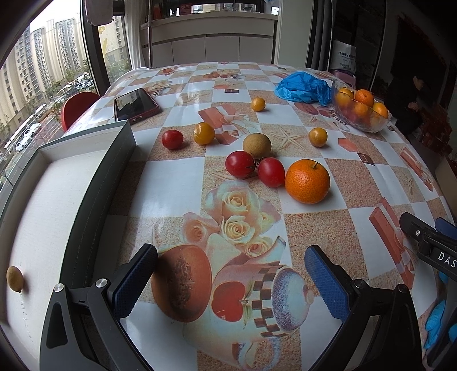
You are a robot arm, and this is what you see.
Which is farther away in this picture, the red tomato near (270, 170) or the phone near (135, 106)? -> phone
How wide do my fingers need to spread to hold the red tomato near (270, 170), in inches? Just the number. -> 0.8
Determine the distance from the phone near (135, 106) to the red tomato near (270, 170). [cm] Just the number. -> 25.5
